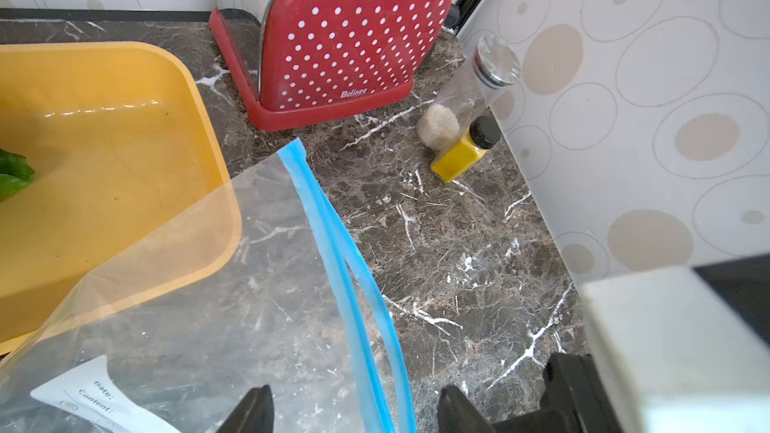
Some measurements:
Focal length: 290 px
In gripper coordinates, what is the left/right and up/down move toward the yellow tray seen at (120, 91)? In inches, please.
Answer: left: 10.4 / up: 3.1
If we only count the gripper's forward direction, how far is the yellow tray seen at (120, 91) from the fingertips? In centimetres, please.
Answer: 30.5
